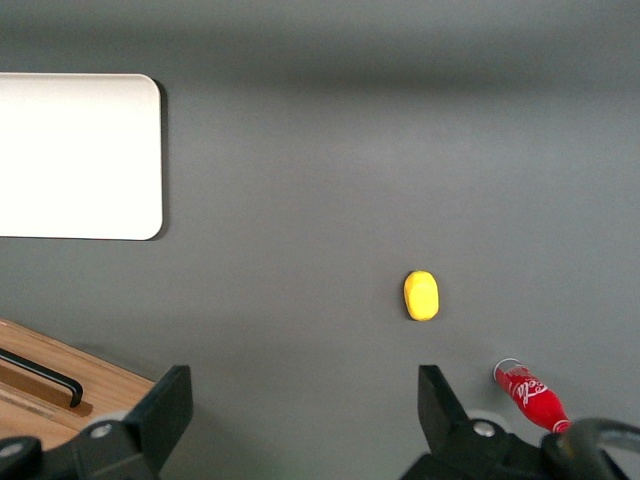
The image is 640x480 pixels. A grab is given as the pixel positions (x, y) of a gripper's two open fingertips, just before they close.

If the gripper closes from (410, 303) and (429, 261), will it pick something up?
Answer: No

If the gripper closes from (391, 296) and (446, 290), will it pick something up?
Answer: Yes

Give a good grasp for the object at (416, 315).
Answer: [[397, 293], [440, 292]]

